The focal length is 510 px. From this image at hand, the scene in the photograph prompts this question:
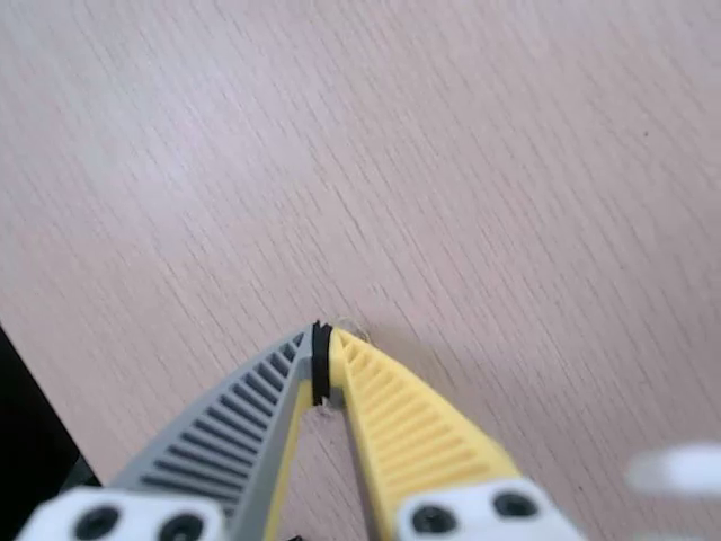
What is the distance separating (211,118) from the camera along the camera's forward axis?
0.134 metres

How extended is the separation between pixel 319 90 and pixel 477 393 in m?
0.088

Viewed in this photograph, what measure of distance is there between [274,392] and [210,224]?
57 millimetres

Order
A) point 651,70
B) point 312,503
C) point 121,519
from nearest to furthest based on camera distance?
point 121,519 < point 651,70 < point 312,503

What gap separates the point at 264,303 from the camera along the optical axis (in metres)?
0.139

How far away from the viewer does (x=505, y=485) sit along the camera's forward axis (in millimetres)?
76

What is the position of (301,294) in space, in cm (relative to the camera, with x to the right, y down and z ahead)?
(-1.3, 0.8, 13.8)

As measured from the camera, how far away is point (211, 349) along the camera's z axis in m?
0.143

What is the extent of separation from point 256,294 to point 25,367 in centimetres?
7.6

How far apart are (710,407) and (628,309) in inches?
1.29

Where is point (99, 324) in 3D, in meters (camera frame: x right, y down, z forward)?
(-0.070, 0.017, 0.146)

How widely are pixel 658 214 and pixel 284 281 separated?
94mm

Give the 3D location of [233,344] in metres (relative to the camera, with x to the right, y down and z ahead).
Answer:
(-0.032, 0.022, 0.142)

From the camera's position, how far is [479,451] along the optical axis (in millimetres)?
85

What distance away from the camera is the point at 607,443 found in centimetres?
13.2

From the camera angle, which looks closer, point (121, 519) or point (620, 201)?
point (121, 519)

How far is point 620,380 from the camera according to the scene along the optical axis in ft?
0.426

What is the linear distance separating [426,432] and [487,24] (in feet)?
0.310

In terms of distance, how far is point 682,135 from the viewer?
12.1cm

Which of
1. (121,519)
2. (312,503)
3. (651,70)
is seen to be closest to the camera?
(121,519)

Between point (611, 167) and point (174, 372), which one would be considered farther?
point (174, 372)

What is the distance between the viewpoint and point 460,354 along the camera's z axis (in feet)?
0.440
